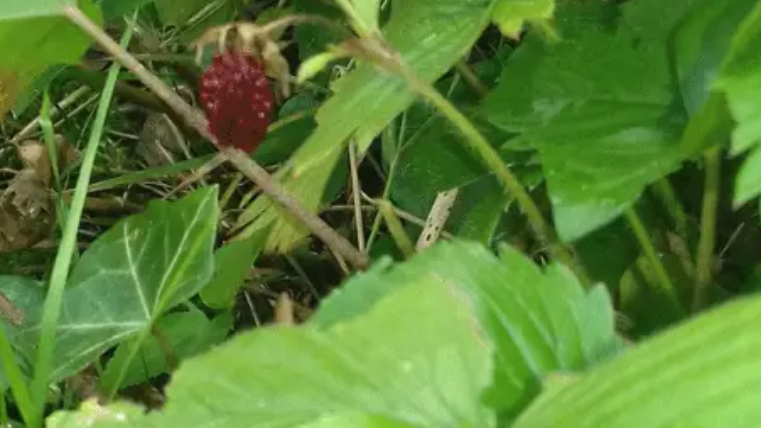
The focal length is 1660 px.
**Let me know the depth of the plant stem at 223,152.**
~22.4 centimetres

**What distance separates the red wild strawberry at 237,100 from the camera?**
~22.1 centimetres

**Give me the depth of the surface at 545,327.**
~17.9 centimetres

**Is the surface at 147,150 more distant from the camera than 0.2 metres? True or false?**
true

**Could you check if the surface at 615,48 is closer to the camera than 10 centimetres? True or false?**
false

